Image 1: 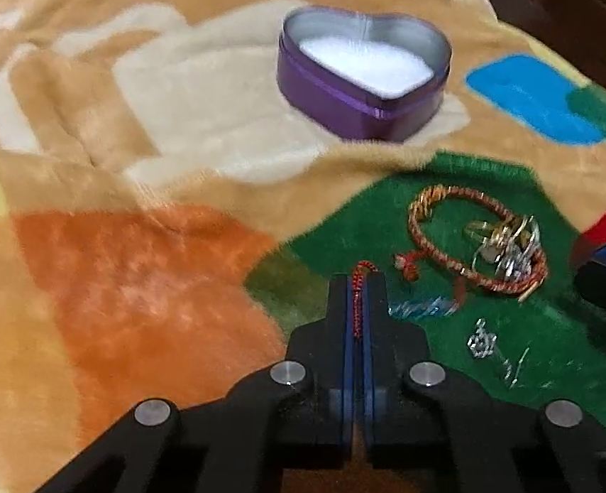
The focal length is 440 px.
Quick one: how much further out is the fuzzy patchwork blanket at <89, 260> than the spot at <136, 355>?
Approximately 2.8 cm
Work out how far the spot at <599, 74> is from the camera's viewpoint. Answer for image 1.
Approximately 138.5 cm
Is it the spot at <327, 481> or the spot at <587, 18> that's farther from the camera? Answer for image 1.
The spot at <587, 18>
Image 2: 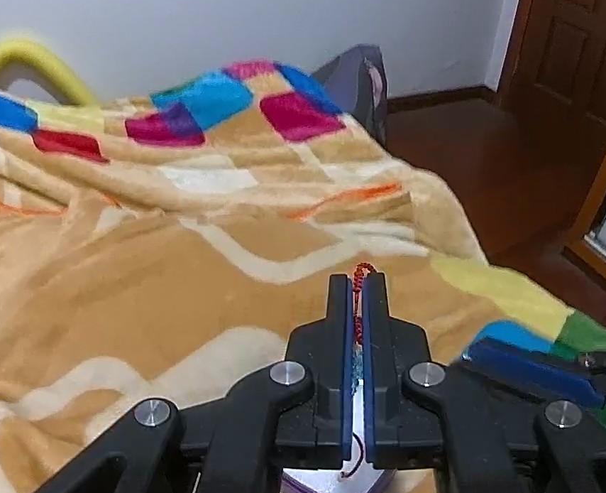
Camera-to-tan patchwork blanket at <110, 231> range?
Approximately 32.9 cm
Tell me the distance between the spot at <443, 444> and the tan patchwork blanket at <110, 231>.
Approximately 31.9 cm
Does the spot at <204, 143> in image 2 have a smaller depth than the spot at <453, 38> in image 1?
No
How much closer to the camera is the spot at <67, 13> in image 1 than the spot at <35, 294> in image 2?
4.0 cm
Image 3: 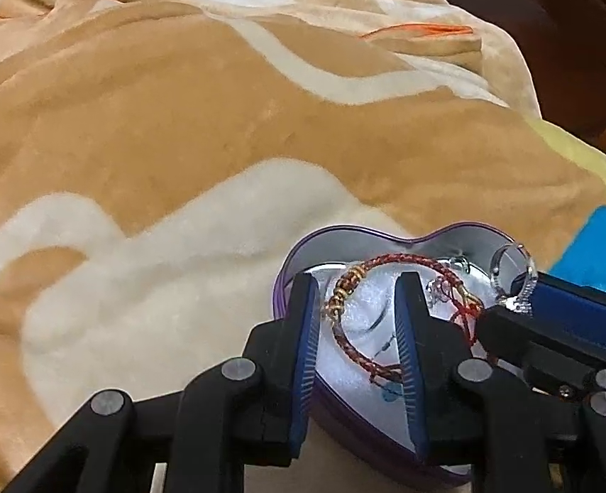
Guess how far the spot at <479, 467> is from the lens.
Approximately 6.3 cm
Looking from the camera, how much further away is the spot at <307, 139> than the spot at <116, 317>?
Approximately 4.3 cm
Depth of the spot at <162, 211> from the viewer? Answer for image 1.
Approximately 16.7 cm
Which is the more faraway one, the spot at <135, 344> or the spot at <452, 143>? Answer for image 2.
The spot at <452, 143>
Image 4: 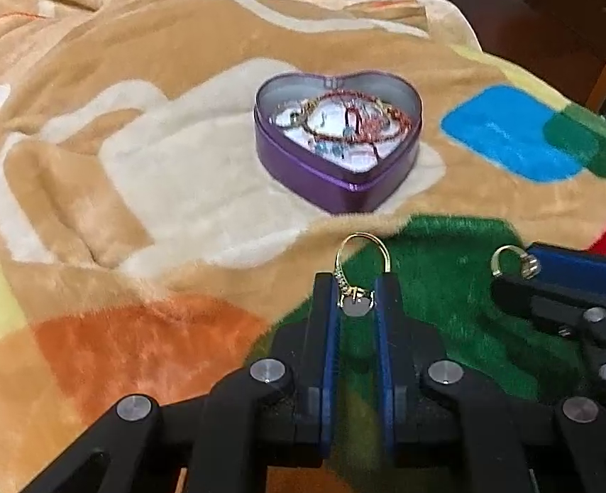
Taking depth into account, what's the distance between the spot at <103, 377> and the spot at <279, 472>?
Approximately 7.2 cm
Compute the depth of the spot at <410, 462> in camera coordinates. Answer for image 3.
Approximately 12.4 cm
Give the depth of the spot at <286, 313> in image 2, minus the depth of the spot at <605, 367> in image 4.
21.4 cm
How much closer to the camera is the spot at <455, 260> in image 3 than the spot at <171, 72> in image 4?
11.7 cm
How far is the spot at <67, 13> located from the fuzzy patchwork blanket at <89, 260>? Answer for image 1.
Approximately 21.5 cm
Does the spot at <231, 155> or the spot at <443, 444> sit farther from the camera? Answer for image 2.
The spot at <231, 155>
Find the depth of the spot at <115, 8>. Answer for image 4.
Approximately 30.3 cm
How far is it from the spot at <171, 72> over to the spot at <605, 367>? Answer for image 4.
Approximately 29.7 cm
